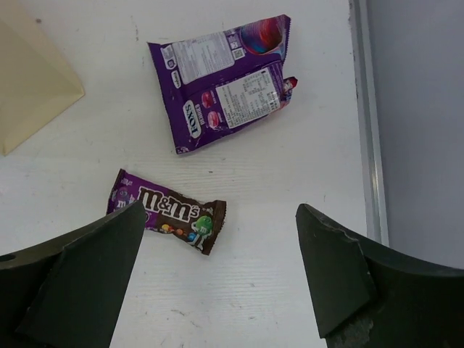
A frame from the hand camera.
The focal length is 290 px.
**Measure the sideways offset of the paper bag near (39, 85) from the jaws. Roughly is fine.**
18 centimetres left.

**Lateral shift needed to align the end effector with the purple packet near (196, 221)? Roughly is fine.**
3 centimetres left.

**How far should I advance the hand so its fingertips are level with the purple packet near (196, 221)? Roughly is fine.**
8 centimetres.

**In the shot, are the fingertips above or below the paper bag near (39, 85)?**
Below.

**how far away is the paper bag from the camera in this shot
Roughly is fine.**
27 centimetres.

